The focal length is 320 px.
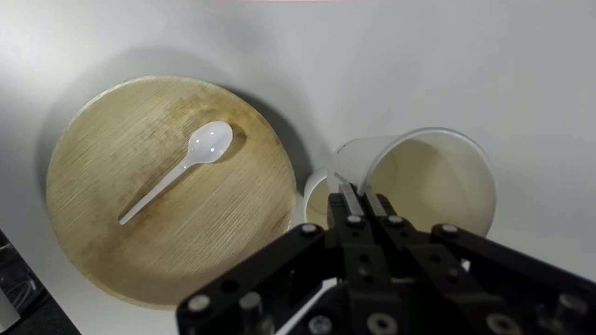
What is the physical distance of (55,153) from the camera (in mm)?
316

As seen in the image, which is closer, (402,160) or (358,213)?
(358,213)

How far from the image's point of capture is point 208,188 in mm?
361

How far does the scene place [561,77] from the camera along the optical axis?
1.242 ft

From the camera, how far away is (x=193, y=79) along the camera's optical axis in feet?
1.022

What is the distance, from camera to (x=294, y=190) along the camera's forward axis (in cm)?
34.4

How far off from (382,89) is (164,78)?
234 mm

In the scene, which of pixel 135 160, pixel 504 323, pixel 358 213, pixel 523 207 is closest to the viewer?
pixel 504 323

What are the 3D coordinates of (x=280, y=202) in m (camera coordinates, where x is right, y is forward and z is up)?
(-0.015, 0.358, -0.040)

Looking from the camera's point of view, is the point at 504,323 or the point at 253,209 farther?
the point at 253,209

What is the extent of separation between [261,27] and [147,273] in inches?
11.83

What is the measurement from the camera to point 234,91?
1.148ft

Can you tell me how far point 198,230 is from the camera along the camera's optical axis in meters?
0.366

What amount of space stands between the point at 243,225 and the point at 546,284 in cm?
31.1

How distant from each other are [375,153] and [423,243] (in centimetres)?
6.1

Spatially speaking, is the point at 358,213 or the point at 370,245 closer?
the point at 370,245

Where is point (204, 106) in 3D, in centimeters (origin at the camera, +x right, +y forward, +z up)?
(-9.5, 34.0, 6.4)

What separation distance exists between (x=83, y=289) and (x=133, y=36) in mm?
291

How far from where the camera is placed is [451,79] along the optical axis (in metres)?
0.368

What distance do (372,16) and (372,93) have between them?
0.273 ft

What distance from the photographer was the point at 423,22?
0.356m

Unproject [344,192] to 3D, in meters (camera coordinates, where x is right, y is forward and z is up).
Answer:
(0.026, 0.159, -0.013)

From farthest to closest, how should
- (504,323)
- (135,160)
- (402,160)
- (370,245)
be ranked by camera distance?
(135,160)
(402,160)
(370,245)
(504,323)
